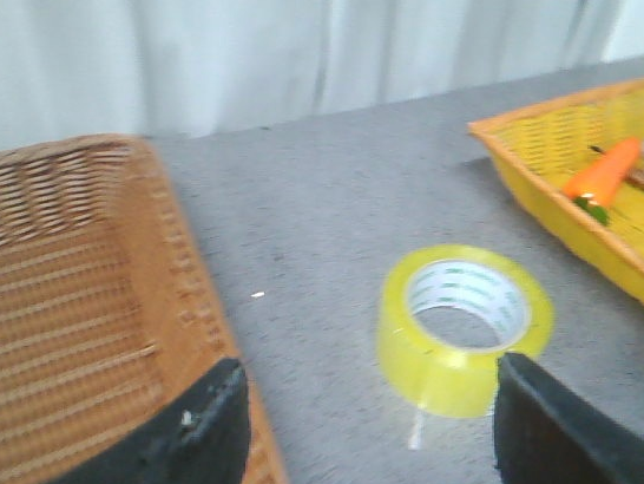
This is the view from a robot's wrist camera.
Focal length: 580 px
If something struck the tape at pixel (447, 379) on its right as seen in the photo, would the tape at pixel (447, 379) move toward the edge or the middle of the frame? the middle
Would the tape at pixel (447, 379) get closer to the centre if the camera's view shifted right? yes
